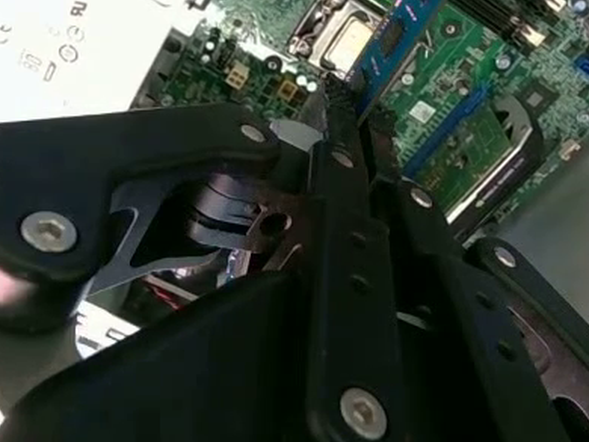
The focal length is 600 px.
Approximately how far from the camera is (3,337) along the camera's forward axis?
70mm

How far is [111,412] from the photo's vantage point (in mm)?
61

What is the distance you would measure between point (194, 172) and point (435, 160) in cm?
28.1

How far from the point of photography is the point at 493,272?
0.367ft

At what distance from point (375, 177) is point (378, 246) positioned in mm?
37

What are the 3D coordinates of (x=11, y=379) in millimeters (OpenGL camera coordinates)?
(-31, -17, -67)

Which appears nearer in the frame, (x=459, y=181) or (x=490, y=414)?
(x=490, y=414)

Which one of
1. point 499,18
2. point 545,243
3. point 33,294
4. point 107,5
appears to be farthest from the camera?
point 545,243

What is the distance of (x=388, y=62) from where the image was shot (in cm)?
15.3

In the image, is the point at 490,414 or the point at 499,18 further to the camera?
the point at 499,18

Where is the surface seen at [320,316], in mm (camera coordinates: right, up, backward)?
(3, -12, -76)

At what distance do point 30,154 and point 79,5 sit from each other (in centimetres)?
13.1

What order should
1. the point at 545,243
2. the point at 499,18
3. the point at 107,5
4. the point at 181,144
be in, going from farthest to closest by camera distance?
the point at 545,243 → the point at 499,18 → the point at 107,5 → the point at 181,144

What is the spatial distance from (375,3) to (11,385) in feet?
0.983

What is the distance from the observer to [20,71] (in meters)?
0.208

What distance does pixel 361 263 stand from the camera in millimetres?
89

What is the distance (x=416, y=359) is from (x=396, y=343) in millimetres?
13

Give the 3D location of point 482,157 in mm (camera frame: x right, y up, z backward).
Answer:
(100, 34, -316)

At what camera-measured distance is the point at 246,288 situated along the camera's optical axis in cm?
8.5

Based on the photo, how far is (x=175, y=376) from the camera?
0.068 meters

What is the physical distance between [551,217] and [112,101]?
11.20 inches

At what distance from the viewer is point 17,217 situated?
72 mm
